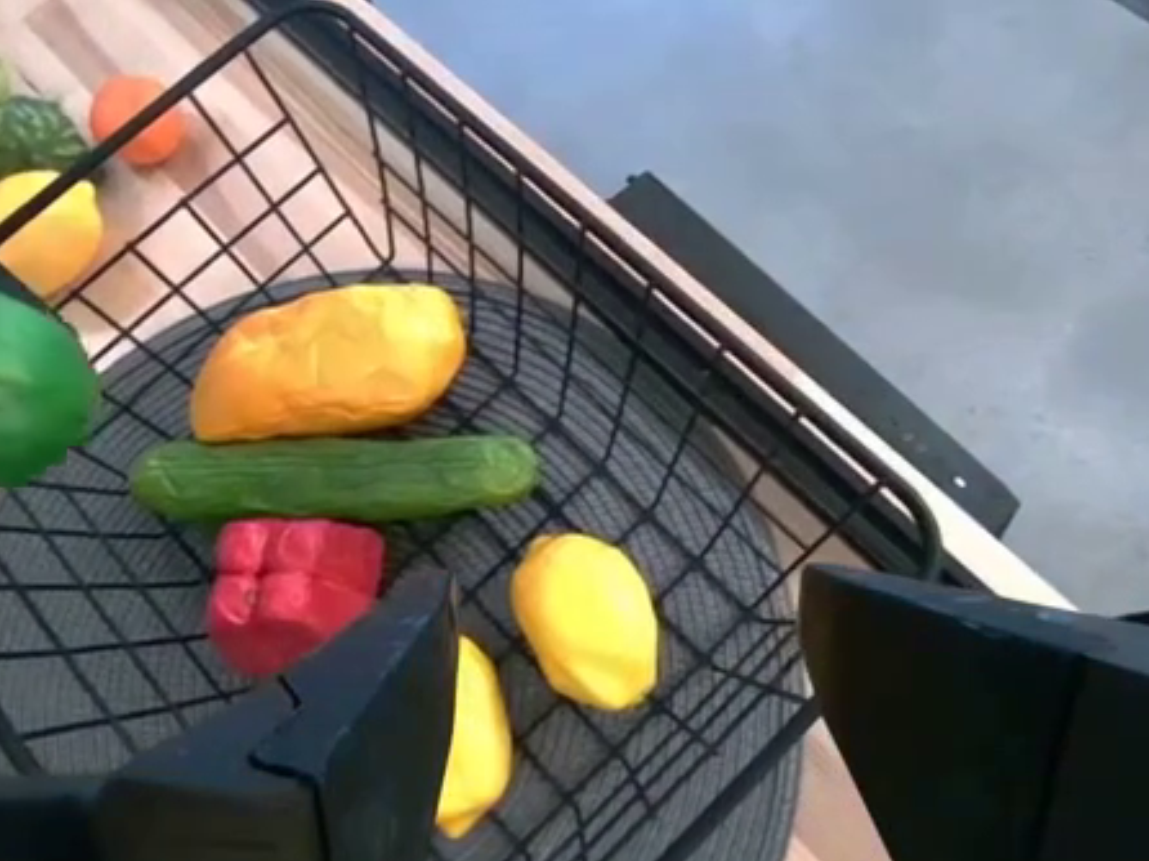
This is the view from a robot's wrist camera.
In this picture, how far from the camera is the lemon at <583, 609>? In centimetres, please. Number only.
29.8
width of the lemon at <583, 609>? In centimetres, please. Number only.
4.5
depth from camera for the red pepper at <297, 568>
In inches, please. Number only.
11.5
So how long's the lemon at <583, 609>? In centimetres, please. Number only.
6.7
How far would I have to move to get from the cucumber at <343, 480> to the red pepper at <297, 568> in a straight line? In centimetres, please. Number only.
4.8
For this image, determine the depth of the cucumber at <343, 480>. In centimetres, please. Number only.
33.0
